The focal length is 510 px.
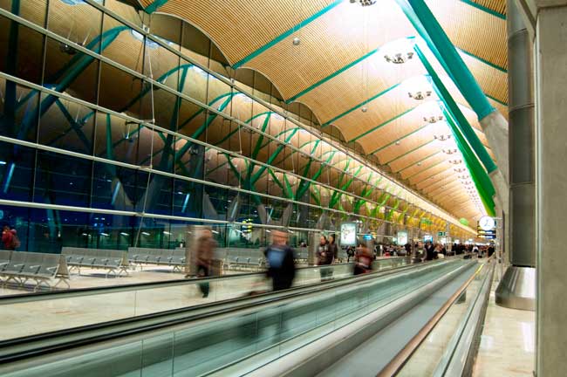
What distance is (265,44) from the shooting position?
2489 cm

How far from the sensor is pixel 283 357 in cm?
696

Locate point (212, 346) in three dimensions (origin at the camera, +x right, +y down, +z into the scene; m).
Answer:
(-0.79, 1.74, 5.59)

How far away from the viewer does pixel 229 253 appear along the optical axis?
75.7 feet

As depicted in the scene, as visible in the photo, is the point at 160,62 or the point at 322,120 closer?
the point at 160,62

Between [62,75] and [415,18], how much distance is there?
15754mm

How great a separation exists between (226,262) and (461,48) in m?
16.9

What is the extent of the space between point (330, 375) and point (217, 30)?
18590mm

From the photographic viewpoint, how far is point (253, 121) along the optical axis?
2583cm

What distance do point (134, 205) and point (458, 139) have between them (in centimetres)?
3552

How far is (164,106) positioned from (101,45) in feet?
11.3

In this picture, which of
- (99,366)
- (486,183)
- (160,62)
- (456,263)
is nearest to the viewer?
(99,366)

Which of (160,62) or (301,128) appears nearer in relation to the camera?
(160,62)

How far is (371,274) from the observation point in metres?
12.8

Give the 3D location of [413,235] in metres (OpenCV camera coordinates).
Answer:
(16.40, 5.87, 63.53)

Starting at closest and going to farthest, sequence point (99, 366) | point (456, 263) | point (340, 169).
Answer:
1. point (99, 366)
2. point (456, 263)
3. point (340, 169)

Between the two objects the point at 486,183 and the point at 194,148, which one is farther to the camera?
the point at 486,183

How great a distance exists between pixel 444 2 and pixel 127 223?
17.5 m

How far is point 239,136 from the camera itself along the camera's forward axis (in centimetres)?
2444

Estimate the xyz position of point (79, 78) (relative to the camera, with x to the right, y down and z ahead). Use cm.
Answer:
(-646, -350, 1602)

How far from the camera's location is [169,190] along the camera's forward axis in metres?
19.4

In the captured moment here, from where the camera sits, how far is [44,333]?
13.7ft

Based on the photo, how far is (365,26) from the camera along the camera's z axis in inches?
1038
